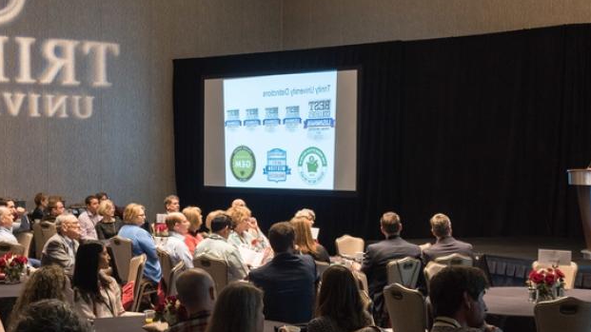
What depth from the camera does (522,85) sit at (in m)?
12.7

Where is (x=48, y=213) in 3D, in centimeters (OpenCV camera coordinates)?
(-325, 63, 1266)

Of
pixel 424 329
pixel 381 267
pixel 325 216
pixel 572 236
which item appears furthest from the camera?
pixel 325 216

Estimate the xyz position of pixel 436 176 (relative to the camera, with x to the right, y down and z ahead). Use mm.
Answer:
(1980, 148, 13746)

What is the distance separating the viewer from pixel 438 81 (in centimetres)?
1368

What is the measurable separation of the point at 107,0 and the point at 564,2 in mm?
7256

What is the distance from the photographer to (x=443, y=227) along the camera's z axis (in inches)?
325

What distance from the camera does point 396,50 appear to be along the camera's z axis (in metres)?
13.6

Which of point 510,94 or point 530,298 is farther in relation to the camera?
point 510,94

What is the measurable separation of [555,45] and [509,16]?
4.34 ft

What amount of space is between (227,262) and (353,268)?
1172 millimetres

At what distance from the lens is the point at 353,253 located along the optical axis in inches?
391

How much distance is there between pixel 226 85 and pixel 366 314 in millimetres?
11609

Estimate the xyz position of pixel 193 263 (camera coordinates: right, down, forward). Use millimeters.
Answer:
(-839, 808, 7967)

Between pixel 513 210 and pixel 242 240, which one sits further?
pixel 513 210

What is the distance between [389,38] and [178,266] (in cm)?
838

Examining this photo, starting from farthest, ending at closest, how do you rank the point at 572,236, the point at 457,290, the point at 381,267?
the point at 572,236, the point at 381,267, the point at 457,290

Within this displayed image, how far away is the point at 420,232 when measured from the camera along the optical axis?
45.9ft

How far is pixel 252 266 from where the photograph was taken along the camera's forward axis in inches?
345

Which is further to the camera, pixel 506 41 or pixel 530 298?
pixel 506 41

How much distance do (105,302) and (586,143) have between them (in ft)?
26.1

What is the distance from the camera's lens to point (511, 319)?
246 inches

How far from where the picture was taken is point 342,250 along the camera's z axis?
10.1 m
